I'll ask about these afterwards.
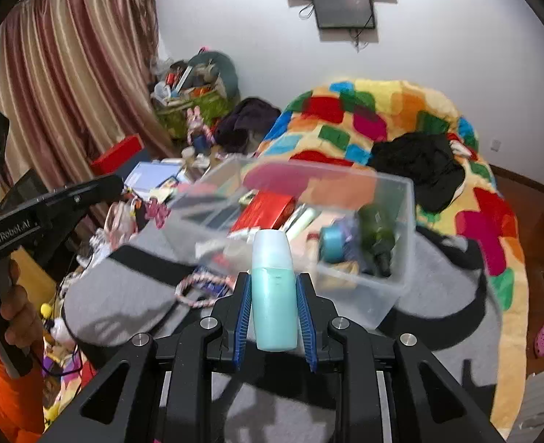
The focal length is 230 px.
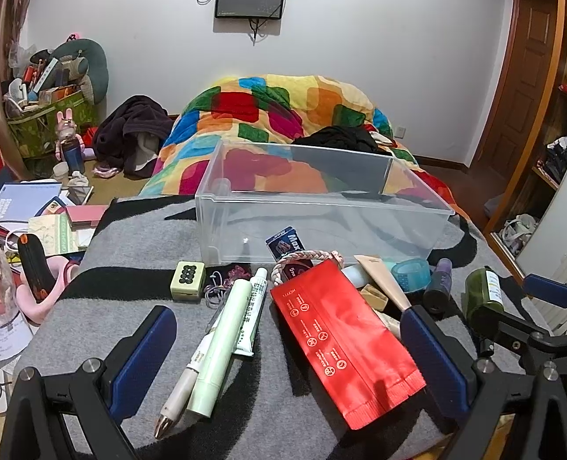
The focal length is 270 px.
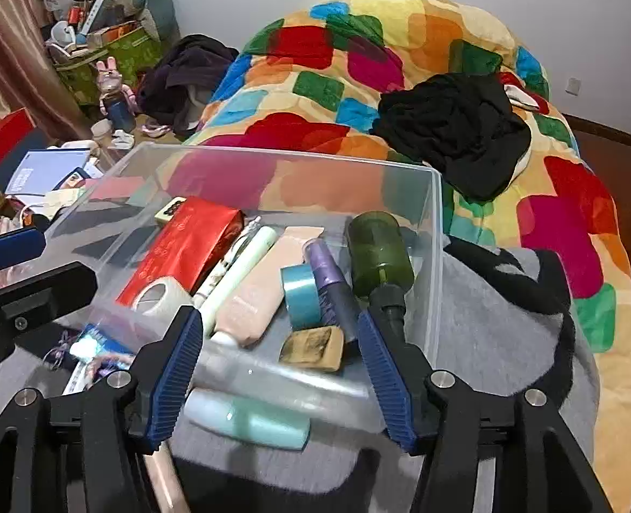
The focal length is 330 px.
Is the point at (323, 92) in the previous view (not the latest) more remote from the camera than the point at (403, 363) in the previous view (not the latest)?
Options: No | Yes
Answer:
Yes
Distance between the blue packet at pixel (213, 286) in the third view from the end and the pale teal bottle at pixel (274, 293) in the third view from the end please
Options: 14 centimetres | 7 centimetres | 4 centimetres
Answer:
14 centimetres
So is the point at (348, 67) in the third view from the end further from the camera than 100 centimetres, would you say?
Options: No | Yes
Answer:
Yes
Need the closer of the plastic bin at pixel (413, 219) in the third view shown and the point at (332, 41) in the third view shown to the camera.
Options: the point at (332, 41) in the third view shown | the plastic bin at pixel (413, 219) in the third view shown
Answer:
the plastic bin at pixel (413, 219) in the third view shown
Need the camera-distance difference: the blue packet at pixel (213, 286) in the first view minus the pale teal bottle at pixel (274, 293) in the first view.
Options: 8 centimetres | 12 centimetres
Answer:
12 centimetres
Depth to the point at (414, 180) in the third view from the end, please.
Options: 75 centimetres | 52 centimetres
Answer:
52 centimetres
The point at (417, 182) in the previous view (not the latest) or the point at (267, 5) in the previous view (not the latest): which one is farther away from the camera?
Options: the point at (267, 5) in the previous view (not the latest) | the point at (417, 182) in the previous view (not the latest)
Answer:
the point at (267, 5) in the previous view (not the latest)
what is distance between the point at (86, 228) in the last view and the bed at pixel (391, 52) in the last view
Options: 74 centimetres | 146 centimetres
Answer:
74 centimetres
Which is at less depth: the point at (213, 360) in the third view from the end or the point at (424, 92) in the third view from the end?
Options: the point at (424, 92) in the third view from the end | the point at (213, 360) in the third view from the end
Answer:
the point at (213, 360) in the third view from the end
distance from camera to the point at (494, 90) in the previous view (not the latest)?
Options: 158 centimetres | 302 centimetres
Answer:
158 centimetres
